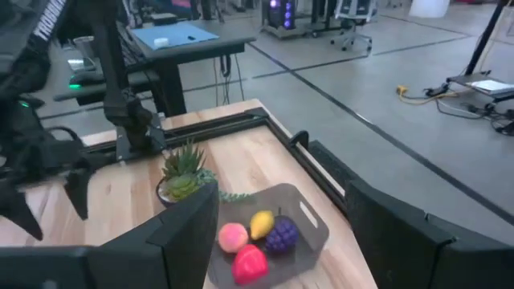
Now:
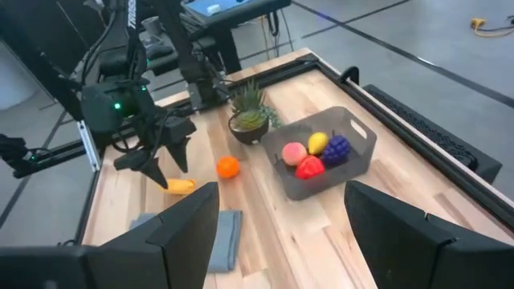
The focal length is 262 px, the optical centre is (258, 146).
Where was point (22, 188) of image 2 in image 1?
out of view
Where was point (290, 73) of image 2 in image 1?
[237, 127]
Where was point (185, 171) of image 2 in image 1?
hidden
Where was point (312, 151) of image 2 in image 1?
[254, 235]
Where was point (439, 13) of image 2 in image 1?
[373, 76]
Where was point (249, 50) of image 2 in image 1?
[198, 81]
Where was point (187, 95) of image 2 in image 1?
[114, 136]
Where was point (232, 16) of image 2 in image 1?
[180, 54]
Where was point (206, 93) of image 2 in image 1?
[136, 141]
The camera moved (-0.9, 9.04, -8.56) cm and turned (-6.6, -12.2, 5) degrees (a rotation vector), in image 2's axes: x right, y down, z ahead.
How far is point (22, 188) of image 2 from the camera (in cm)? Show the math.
Same point in image 1: out of view, so can't triangulate
Depth ≈ 223.4 cm
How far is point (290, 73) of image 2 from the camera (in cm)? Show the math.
Same point in image 1: (237, 127)
Lens distortion: small
Without the rotation = (237, 127) rotated by (6.6, 12.2, -5) degrees = (290, 96)
Disparity in y = 96 − 73 = 23 px
Pixels from centre = 96 − 146 = -50 px
Depth = (focal length × move down − pixels from centre × move ahead) / disparity = (262 × 9.04 − (-50) × (-8.56)) / 23 = (2368.48 − 428) / 23 = 1940.48 / 23 = 84.4 cm
